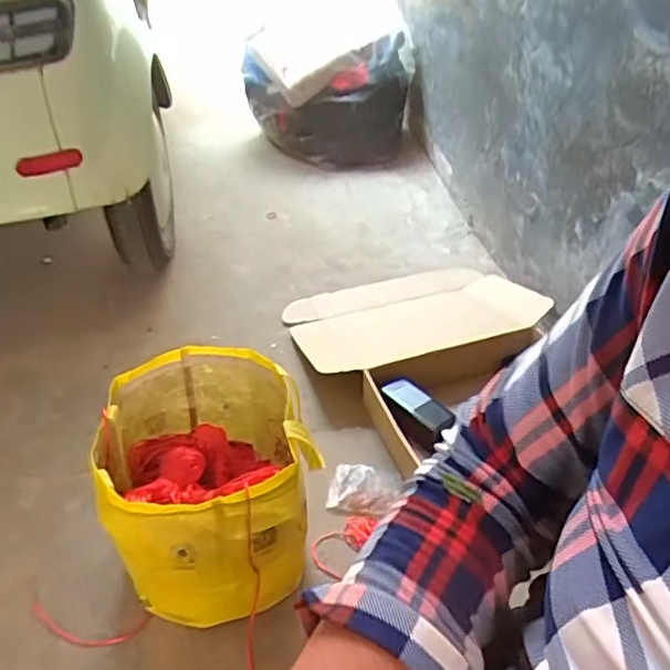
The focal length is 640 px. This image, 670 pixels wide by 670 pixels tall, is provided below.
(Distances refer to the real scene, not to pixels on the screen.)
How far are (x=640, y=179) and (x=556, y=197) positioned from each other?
0.225m

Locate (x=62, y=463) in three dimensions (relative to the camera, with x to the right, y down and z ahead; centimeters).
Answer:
(-41.6, 19.7, 97.7)

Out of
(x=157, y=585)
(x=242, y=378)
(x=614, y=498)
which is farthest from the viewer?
(x=242, y=378)

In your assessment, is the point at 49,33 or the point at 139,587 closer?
the point at 139,587

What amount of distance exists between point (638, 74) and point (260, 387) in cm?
65.3

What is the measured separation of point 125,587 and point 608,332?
70.8 centimetres

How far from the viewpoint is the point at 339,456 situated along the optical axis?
103.8 cm

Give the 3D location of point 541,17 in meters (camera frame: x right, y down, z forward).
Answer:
(0.349, -0.538, 1.084)

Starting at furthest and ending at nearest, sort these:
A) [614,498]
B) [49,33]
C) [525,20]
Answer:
[525,20], [49,33], [614,498]

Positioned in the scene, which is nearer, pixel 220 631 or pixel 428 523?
pixel 428 523

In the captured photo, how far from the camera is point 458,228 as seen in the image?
1475mm

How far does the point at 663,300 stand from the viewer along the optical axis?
0.862ft

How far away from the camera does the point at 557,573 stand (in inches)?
12.13

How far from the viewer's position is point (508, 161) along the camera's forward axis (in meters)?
1.272

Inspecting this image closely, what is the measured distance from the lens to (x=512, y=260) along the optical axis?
1.271m

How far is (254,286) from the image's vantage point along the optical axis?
1.266 meters

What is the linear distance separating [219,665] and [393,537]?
20.10 inches

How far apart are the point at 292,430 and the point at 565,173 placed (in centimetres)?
67.9

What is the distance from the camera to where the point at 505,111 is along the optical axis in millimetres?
1263

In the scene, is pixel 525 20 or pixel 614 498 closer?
pixel 614 498

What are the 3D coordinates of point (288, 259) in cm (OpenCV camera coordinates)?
(-10.2, -16.4, 138.4)

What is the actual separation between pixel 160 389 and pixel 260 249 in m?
0.663

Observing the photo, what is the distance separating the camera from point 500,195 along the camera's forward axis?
1310 mm
